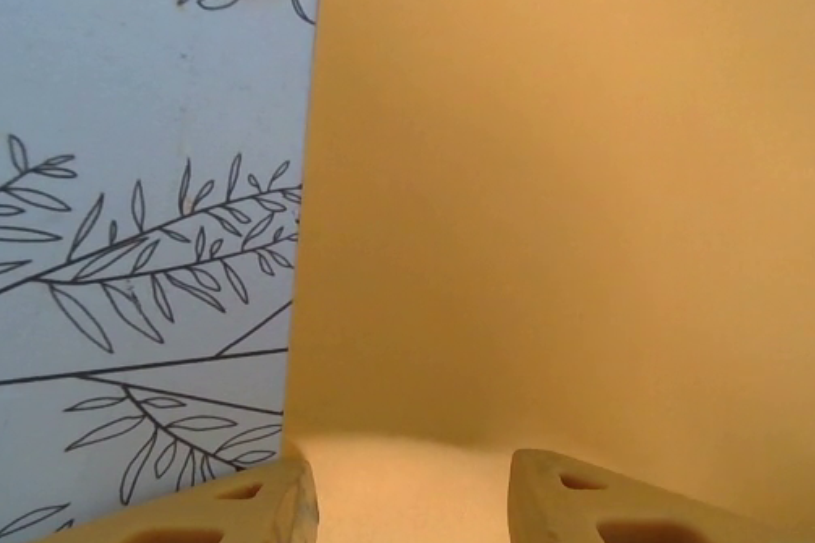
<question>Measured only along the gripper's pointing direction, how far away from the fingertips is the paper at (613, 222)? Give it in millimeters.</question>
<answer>34 mm.</answer>
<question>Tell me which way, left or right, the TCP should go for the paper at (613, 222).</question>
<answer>Right.</answer>
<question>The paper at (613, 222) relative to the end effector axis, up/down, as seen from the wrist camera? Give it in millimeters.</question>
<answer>Up 27 mm.</answer>
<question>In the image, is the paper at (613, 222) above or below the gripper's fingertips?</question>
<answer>Above.</answer>
